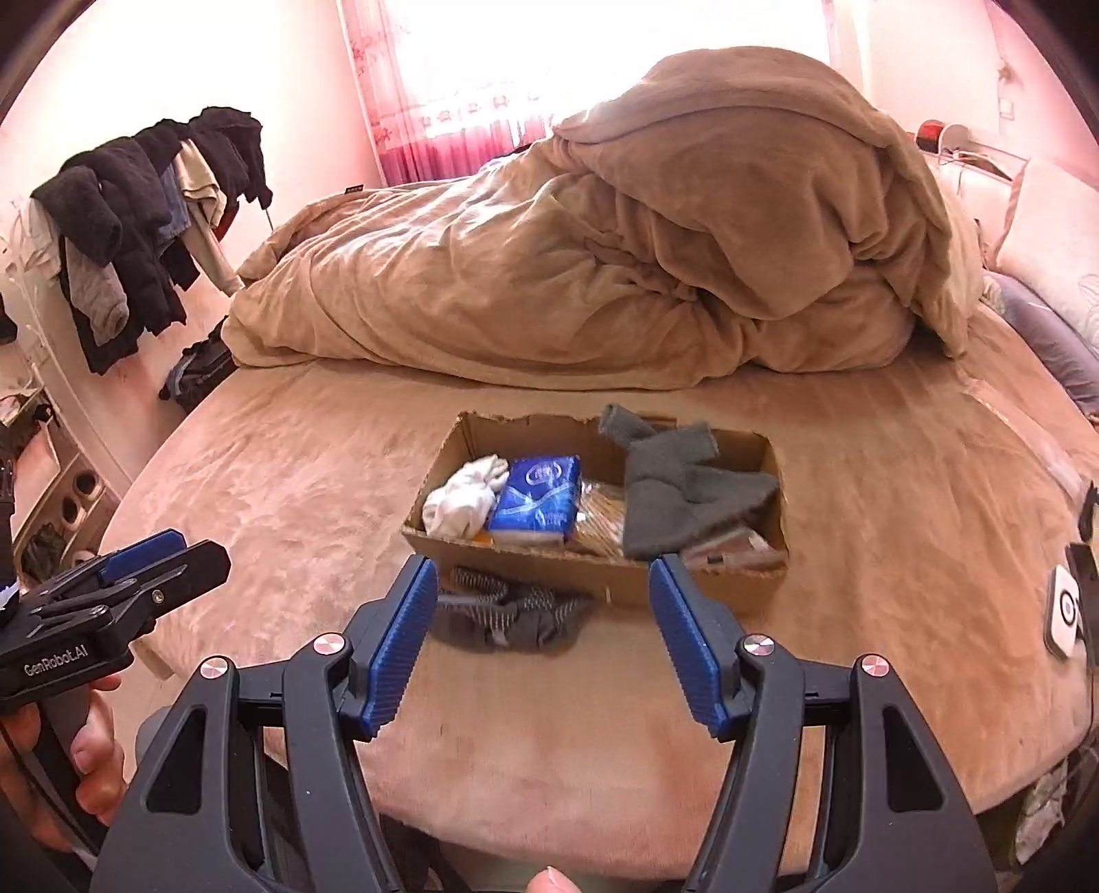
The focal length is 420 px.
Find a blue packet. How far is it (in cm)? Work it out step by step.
Location: (536, 507)
Edge pixels: (497, 500), (577, 500)
Size in the image = 577 - 497 = 80 px
Actual size ≈ 5.7 cm
Distance from the camera = focal length * actual size / size in the image = 420 * 5.7 / 80 = 29.9 cm
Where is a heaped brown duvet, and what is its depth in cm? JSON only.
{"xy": [734, 212], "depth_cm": 28.2}
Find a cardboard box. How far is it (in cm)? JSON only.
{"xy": [616, 581], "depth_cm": 24.8}
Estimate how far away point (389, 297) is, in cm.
50.3
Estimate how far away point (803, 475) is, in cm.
33.5
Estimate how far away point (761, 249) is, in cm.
30.2
